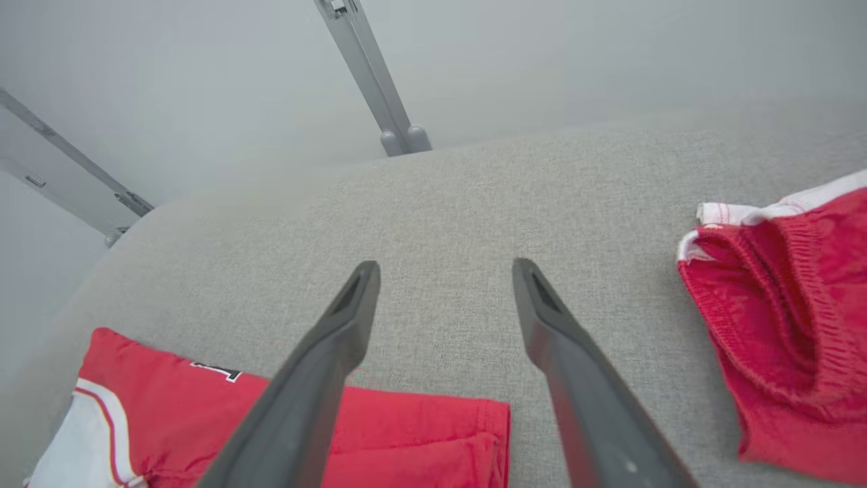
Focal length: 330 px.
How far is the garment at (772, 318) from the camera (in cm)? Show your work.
True size ~ 12.6 cm
Edge pixels: (772, 205), (772, 463)
Size in pixels = 463 - 205 = 258 px
Depth = focal length * true size / size in pixels = 330 * 12.6 / 258 = 16.1 cm
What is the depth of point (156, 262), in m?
0.458
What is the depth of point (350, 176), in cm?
45.2
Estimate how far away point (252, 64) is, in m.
0.671
